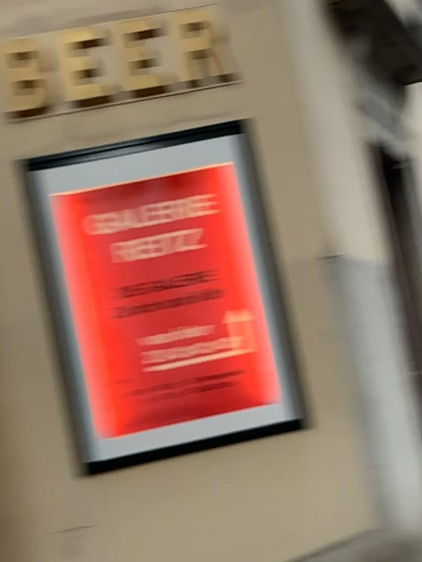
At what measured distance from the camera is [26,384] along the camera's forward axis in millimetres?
4656

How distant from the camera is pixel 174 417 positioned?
472 centimetres

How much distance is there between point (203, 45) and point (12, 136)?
961 mm

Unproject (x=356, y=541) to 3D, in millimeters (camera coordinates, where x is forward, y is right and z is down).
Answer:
(4595, 657, 1186)

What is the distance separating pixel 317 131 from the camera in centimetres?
472

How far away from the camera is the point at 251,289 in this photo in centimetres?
469

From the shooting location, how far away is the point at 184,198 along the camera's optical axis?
15.7 ft

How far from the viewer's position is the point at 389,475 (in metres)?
4.69

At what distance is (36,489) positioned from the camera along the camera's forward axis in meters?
4.62

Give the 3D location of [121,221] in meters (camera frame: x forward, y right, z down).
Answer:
(4.80, -0.41, -0.27)

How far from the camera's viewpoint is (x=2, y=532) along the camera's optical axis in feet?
15.1

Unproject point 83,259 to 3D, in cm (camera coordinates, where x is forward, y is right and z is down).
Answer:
(479, -58, -9)

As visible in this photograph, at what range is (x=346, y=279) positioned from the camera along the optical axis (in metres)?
4.66
